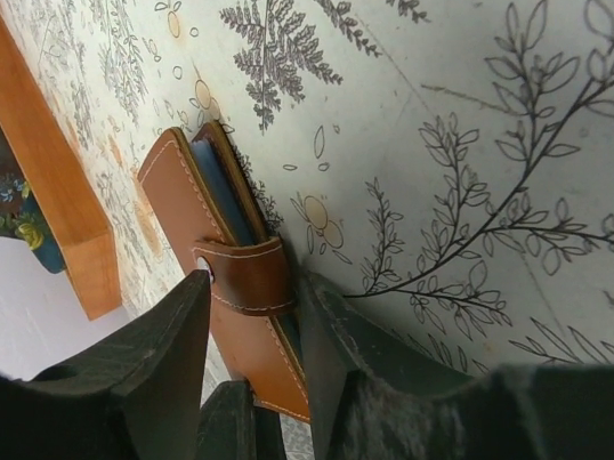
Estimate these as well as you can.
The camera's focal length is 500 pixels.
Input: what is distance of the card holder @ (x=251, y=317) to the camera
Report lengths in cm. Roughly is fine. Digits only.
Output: 16
